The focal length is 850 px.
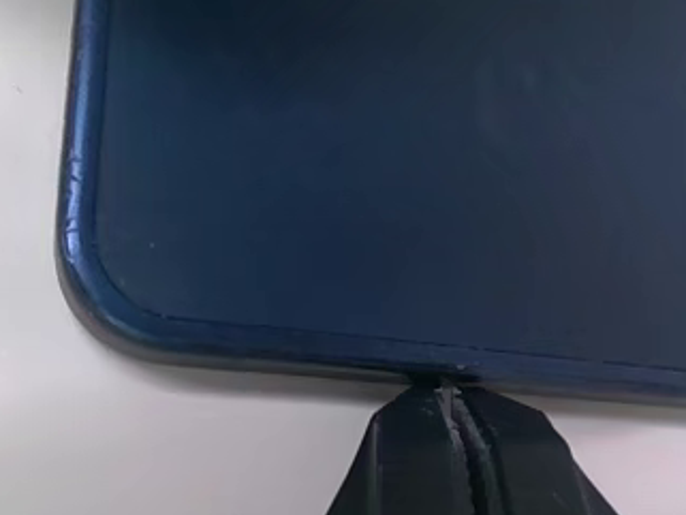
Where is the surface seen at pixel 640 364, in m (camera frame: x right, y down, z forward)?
(0.040, 0.014, 0.110)

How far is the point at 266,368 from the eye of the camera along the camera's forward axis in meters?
0.10

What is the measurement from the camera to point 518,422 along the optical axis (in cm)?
7.6

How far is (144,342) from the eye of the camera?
92mm

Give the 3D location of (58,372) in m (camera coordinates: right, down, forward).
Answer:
(-0.032, 0.013, 0.095)

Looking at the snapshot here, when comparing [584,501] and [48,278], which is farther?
[48,278]

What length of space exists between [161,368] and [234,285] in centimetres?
1.4

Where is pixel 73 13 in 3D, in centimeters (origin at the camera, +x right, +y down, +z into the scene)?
(-3.2, -2.9, 10.7)

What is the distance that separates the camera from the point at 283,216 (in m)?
0.10

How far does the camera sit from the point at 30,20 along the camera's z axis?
107 millimetres

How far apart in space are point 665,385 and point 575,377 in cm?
1.5

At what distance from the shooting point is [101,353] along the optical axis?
97 mm

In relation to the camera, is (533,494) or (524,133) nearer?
(533,494)

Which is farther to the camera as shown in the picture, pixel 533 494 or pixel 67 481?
pixel 67 481

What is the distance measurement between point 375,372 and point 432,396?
0.01m

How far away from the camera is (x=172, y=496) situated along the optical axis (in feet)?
0.31

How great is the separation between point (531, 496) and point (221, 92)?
0.06 metres

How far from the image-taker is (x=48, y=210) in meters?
0.10

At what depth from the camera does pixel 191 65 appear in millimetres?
103
